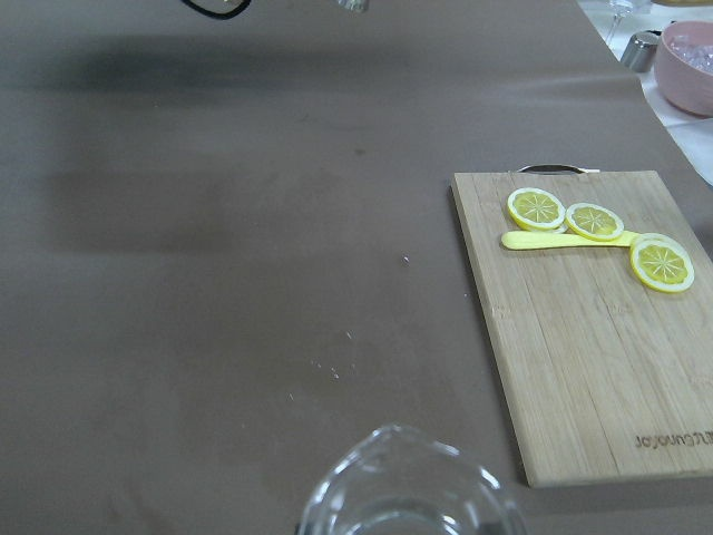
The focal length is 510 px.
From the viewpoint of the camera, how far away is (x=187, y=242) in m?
0.512

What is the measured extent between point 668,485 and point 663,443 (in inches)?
1.21

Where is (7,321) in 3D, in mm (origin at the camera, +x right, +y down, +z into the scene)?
(-304, 48, 445)

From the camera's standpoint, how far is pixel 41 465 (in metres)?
0.373

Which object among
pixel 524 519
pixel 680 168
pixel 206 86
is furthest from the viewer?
pixel 206 86

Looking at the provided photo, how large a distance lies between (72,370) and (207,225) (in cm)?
18.4

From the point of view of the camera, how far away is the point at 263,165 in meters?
0.588

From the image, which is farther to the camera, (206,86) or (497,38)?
(497,38)

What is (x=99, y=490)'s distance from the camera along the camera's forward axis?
365 mm

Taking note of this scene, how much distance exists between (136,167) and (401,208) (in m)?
0.298

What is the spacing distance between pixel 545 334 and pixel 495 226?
12.7 centimetres

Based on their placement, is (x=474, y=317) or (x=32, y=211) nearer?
(x=474, y=317)

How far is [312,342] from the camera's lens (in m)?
0.449

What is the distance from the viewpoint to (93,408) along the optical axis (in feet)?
1.318

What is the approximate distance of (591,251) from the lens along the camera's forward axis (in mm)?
510

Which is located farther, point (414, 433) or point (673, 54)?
point (673, 54)

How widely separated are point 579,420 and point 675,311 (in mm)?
158

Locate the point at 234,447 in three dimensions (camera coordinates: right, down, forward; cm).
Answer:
(-9.3, 13.7, 38.9)

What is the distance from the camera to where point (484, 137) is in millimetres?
642

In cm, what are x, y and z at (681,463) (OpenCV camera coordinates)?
(24.3, 14.8, 38.5)

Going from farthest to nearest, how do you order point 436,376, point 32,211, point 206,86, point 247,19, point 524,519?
point 247,19, point 206,86, point 32,211, point 436,376, point 524,519

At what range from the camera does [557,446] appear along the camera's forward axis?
15.29 inches

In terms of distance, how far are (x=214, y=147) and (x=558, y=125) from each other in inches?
17.05
